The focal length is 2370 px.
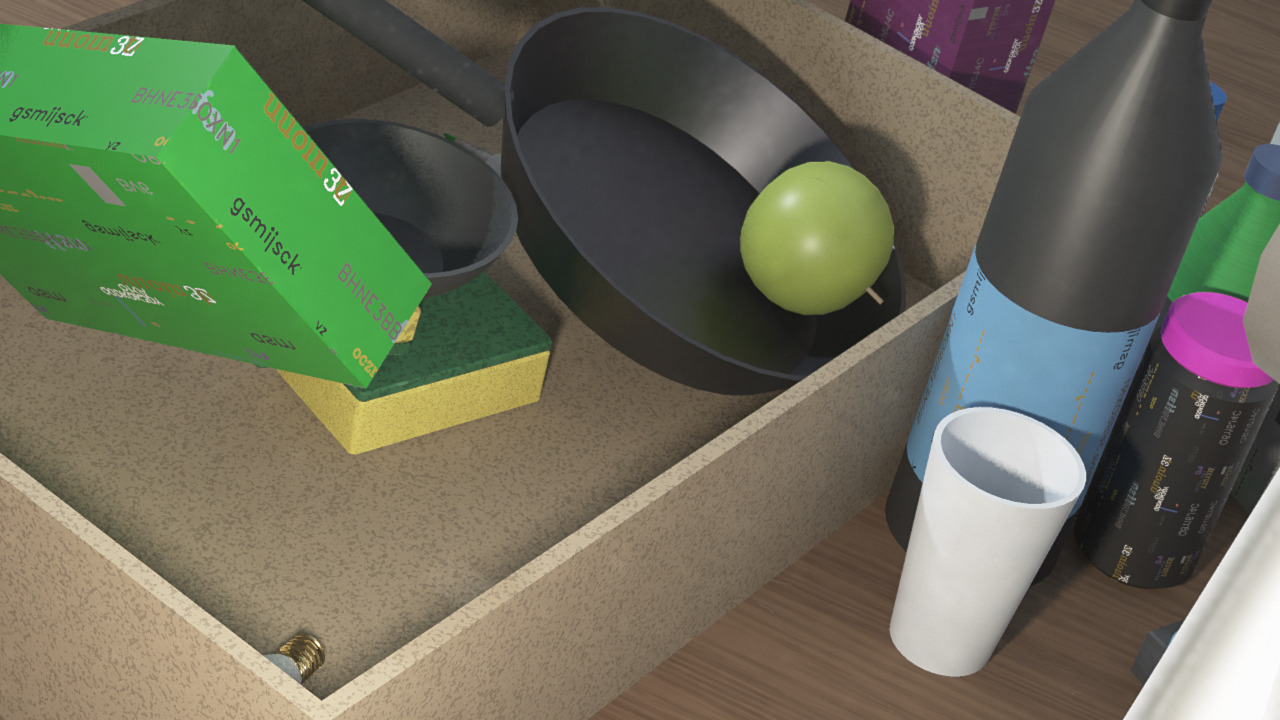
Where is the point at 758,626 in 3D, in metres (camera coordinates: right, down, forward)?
(0.054, 0.121, 1.074)

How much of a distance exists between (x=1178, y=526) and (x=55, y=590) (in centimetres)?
53.1

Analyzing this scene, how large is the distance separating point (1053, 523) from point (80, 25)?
0.52 meters

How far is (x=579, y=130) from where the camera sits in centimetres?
121.9

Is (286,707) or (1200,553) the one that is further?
(1200,553)

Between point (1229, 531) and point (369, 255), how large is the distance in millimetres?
504

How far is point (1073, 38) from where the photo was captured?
1.62 meters

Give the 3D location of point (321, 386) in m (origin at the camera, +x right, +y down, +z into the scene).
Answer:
(-0.149, 0.012, 1.111)

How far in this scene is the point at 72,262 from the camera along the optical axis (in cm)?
99.3

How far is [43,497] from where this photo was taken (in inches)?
34.18

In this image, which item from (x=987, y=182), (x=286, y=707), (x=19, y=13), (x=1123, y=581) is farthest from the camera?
(x=19, y=13)

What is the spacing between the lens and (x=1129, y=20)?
994 mm

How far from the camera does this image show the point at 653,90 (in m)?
1.26

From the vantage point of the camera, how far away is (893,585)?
1117 mm

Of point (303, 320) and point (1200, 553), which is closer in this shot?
point (303, 320)

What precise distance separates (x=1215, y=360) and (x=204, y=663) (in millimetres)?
487

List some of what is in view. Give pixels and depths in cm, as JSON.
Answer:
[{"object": "sponge", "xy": [439, 372], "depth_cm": 110.8}, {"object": "pan", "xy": [644, 185], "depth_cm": 122.2}]

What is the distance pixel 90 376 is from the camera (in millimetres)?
1114
